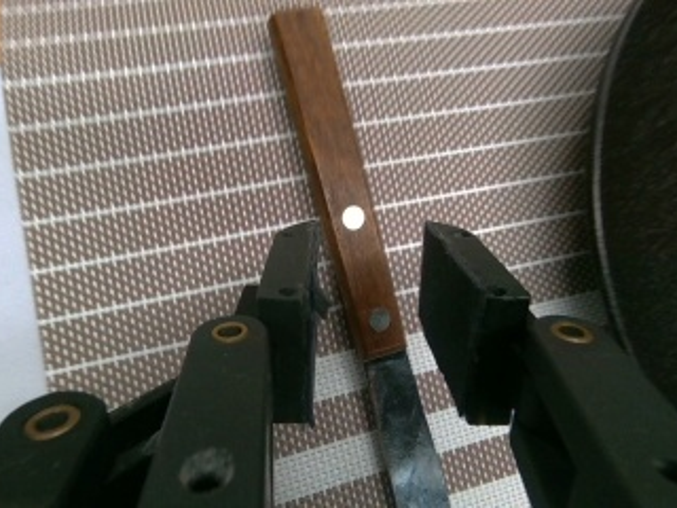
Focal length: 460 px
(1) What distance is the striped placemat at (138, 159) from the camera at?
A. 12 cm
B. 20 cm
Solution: A
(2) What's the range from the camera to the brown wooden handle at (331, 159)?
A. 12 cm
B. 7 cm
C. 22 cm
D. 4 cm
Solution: A
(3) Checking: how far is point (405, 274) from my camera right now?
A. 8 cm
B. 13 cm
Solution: B
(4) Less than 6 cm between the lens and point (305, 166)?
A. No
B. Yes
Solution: A
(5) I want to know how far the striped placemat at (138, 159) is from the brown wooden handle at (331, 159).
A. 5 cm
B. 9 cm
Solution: A
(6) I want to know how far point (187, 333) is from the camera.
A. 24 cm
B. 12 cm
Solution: B
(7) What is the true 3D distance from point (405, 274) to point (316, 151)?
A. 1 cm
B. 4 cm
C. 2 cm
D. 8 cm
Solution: B
